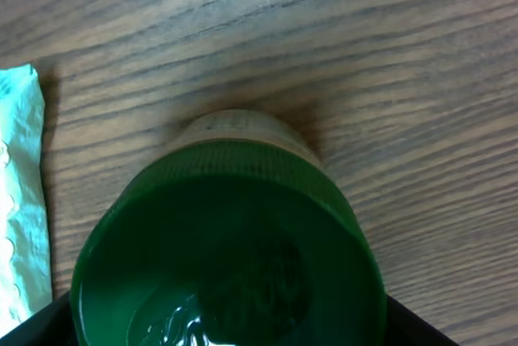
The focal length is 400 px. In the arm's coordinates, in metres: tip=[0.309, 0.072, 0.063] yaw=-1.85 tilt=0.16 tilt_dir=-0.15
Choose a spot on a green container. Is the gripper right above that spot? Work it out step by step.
Green container: at (229, 292)
Where the gripper would land: (231, 312)
Error right in the image ≈ 0.000 m
Error up in the image ≈ 0.016 m
Image right, in the arm's axes = (cos(yaw), sin(yaw)) = (cos(-1.85), sin(-1.85)) = (-0.276, -0.961)
Image up, in the arm's axes = (-sin(yaw), cos(yaw)) = (0.961, -0.276)
Move = error right * image right + error up * image up = 0.000 * (-0.276, -0.961) + 0.016 * (0.961, -0.276) = (0.015, -0.004) m
Goal = tip + move = (0.309, 0.072) + (0.015, -0.004) = (0.324, 0.068) m
Distance to move = sqrt(0.015^2 + (-0.004)^2) = 0.016 m
Lined up (within 0.02 m)? 0.016 < 0.02, so yes
